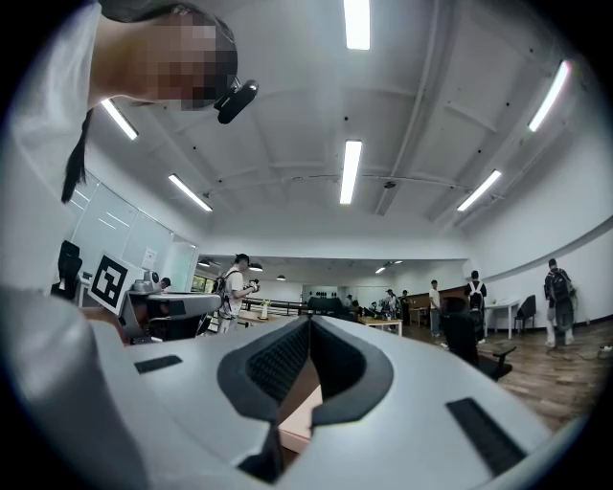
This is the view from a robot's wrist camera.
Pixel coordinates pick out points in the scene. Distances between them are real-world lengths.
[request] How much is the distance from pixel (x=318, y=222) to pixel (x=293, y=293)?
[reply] Approximately 2.41 m.
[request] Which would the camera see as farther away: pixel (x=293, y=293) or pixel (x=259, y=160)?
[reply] Pixel (x=293, y=293), I'd say.
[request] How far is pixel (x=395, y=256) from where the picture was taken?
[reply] The depth is 3.22 m.
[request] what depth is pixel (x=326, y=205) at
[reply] It's about 3.92 m away.
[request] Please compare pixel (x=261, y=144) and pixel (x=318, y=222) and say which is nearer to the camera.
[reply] Pixel (x=261, y=144), I think.
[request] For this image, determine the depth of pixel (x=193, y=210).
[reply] Roughly 3.65 m from the viewpoint.
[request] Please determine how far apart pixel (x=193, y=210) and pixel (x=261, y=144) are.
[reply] ~3.00 m
